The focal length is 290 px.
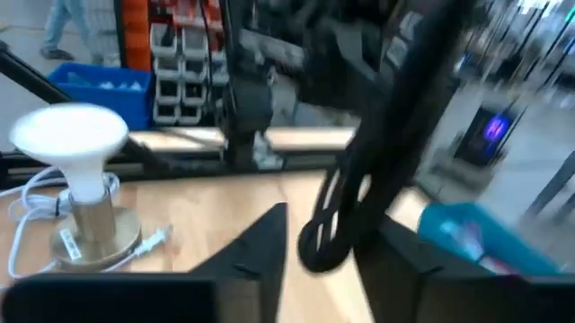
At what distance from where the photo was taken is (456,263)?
6.1 centimetres

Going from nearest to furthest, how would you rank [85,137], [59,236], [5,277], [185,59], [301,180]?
1. [85,137]
2. [5,277]
3. [59,236]
4. [301,180]
5. [185,59]

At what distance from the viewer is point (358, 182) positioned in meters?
0.083

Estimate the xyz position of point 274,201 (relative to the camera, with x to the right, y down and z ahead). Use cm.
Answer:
(-2.5, 6.6, 49.8)

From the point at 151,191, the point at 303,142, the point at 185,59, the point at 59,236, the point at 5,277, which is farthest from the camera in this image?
the point at 185,59

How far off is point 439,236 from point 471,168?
236.5 centimetres

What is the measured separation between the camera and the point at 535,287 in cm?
3.4

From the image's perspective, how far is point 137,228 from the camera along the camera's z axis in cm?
38.0

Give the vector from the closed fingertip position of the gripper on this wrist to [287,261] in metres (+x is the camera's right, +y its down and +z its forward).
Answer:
(-0.012, 0.117, 0.288)

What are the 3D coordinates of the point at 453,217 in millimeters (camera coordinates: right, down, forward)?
(262, 88, 461)

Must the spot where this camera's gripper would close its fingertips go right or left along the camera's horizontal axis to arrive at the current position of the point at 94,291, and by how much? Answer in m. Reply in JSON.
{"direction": "left", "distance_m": 0.034}

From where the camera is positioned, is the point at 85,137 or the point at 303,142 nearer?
the point at 85,137

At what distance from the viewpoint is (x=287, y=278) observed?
1.229 feet

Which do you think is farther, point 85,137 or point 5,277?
point 5,277

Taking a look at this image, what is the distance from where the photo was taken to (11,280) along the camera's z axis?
1.040 ft

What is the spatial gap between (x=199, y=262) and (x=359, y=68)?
0.312 metres

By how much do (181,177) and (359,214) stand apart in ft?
1.555

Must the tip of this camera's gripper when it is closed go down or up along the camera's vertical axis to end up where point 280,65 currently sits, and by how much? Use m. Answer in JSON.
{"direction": "up", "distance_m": 0.094}

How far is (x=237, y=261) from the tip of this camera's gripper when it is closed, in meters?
0.052

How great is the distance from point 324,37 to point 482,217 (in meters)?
0.433

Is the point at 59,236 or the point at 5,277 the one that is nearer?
the point at 5,277

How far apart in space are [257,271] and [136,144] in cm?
45.7

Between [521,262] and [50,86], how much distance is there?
0.695m

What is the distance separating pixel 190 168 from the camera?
50.6cm

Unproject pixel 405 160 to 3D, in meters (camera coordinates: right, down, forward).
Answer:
(0.031, -0.001, 0.078)

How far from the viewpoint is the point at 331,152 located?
641 mm

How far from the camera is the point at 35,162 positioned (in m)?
0.447
